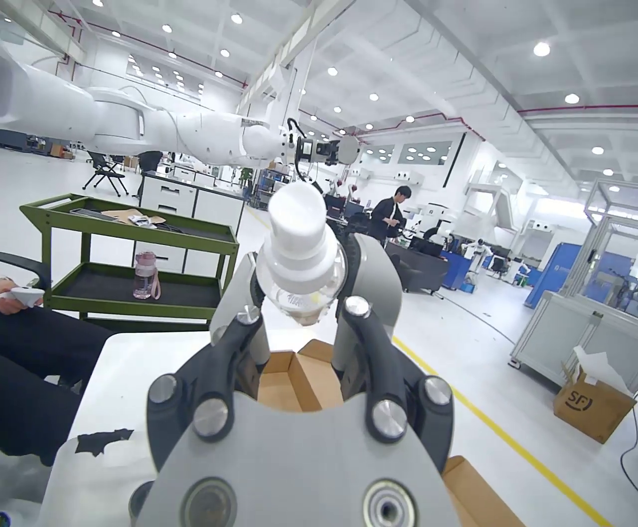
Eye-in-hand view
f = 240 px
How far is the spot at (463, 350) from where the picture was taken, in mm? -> 2133
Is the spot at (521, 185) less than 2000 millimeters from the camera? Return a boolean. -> false
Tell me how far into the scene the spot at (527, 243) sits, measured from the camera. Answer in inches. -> 209.7
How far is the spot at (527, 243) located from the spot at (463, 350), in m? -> 4.964
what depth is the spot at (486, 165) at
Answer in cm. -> 506.3
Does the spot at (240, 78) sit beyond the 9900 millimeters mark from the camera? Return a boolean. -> false
